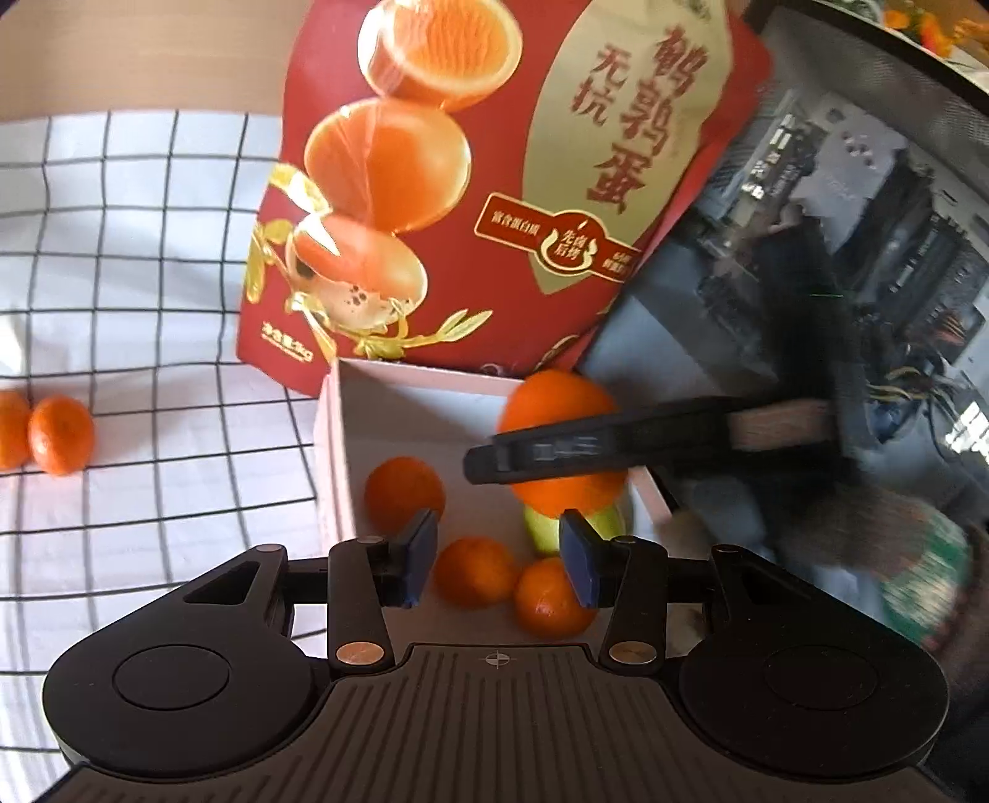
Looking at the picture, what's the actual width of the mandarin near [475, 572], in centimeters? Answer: 4.3 cm
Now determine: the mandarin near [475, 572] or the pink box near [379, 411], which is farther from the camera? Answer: the pink box
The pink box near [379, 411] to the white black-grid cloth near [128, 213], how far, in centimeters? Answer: 22.0 cm
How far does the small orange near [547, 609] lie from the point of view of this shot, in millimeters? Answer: 225 mm
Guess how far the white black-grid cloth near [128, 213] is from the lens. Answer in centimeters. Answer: 21.0 cm
